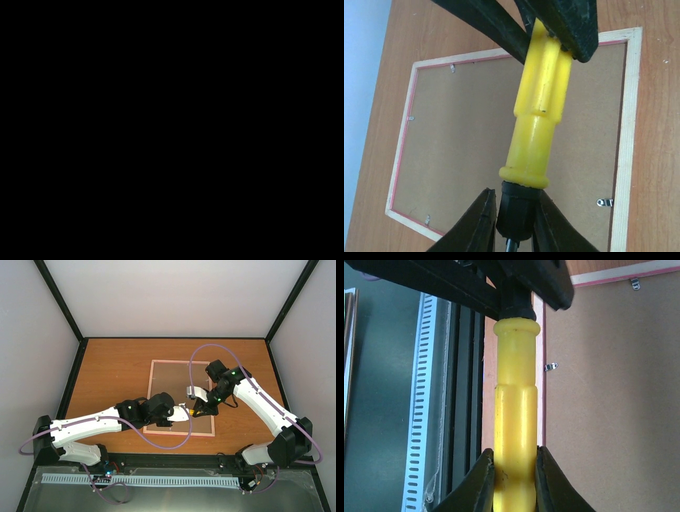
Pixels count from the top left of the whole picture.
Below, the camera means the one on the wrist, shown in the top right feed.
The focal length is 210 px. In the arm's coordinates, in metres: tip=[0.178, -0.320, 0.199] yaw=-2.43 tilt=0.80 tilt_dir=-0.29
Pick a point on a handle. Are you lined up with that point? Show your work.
Handle: at (538, 131)
Where the gripper would land if lowered straight down: (587, 182)
Offset right in the image ≈ 0.021 m, after correcting for the viewing angle (in raw pixels, the point is left of the landing spot)
Offset up in the image ≈ 0.028 m
Image right, in the arm's axes = (cos(yaw), sin(yaw)) = (cos(-2.43), sin(-2.43)) = (-0.757, -0.653)
Image up, in the arm's axes = (-sin(yaw), cos(yaw)) = (0.653, -0.757)
Move = offset right × image right + offset up × image up = 0.021 × (-0.757, -0.653) + 0.028 × (0.653, -0.757) = (0.002, -0.035) m
Target = tip + move = (0.178, -0.320) + (0.002, -0.035) = (0.180, -0.355) m
Distance to move = √(0.002² + (-0.035)²) = 0.035 m
Lined up (within 0.02 m)? 0.035 ≥ 0.02, so no
